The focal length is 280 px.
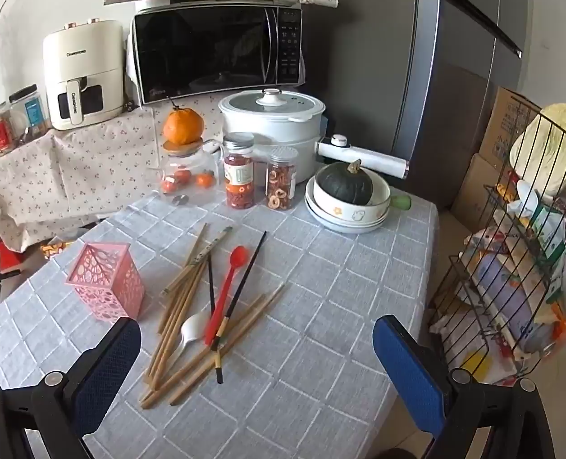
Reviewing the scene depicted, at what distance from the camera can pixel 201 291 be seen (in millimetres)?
399

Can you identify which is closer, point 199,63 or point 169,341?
point 169,341

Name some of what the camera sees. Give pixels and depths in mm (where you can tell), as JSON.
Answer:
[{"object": "dark squash", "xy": [347, 197], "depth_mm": 471}, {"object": "grey checked tablecloth", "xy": [302, 395], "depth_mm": 291}, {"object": "pink perforated holder", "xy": [107, 285]}, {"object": "wire rack", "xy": [527, 247]}, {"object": "white cooker", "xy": [275, 121], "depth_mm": 497}, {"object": "white spoon", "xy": [192, 330], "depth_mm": 336}]

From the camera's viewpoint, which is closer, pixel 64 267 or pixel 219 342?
pixel 219 342

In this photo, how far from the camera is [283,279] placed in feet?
1.404

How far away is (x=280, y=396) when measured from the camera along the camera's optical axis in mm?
290

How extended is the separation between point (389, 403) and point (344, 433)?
0.071 m

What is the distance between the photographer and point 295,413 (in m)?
0.272

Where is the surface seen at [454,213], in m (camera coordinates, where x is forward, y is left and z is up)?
(1.043, -0.749, 0.073)

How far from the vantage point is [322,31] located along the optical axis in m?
0.777

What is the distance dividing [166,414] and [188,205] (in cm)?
40.9

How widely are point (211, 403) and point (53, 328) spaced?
280 mm

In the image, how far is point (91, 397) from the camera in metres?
0.055

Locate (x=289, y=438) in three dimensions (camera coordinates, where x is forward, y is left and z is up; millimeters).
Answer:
(248, -13, -234)

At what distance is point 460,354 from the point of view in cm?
47.0

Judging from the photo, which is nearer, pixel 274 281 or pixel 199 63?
pixel 274 281

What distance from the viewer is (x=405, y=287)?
426mm

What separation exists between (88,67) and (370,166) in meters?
0.716
